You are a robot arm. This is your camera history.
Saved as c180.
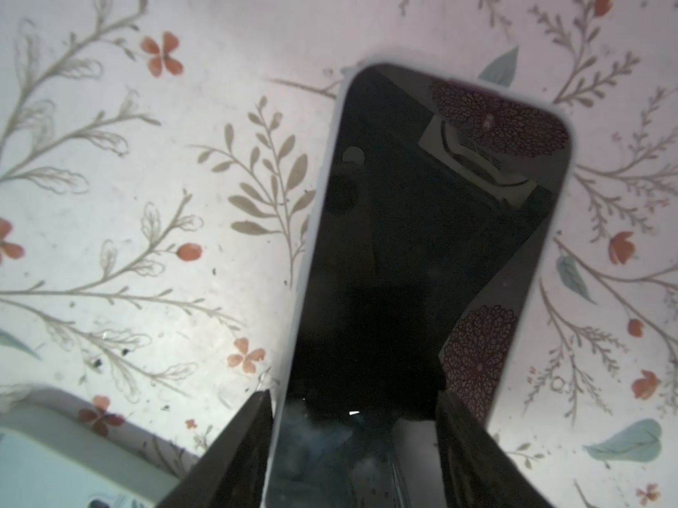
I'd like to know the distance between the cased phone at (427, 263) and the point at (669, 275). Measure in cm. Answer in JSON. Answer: {"estimate_cm": 9.5}
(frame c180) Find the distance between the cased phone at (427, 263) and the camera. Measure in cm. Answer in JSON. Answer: {"estimate_cm": 9.8}
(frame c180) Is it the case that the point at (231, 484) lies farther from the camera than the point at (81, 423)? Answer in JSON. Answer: {"estimate": false}
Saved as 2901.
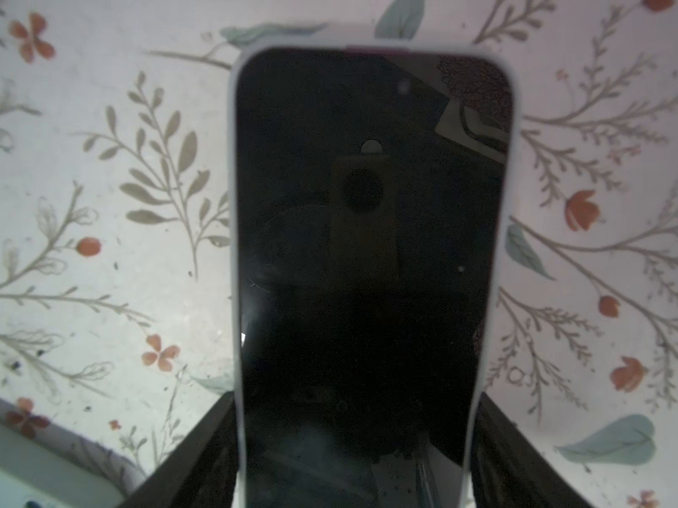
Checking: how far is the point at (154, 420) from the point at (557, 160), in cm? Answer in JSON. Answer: {"estimate_cm": 15.4}
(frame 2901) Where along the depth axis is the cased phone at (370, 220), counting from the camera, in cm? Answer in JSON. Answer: {"estimate_cm": 8.5}
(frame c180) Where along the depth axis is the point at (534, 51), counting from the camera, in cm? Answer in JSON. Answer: {"estimate_cm": 8.7}
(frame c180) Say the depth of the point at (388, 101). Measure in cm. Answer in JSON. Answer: {"estimate_cm": 8.9}
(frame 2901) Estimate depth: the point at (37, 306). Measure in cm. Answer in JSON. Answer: {"estimate_cm": 10.0}
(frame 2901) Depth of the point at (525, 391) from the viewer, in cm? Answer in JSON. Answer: {"estimate_cm": 9.4}
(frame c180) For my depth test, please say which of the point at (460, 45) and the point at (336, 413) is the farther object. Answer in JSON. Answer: {"estimate": "point at (336, 413)"}
